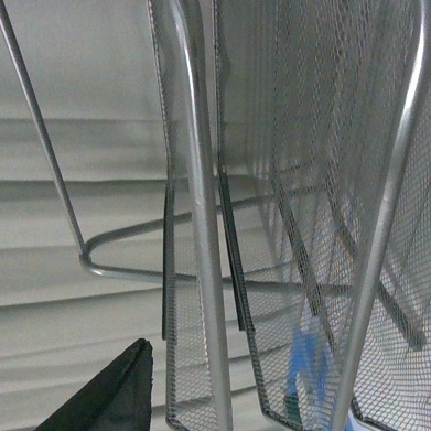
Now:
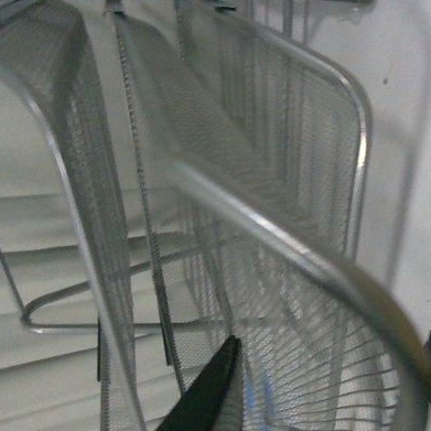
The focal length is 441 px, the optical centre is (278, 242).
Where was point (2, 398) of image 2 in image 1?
[55, 328]
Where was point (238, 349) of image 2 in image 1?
on the gripper
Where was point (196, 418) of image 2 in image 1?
on the gripper
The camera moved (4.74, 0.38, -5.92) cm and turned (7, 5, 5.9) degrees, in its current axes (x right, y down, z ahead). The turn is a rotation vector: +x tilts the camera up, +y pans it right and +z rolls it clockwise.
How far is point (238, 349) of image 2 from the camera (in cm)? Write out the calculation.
In image 1: it moves with the camera, so can't triangulate
Depth ~ 9.2 cm
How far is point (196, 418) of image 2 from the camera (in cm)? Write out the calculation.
In image 1: it moves with the camera, so can't triangulate
Depth ~ 7.4 cm
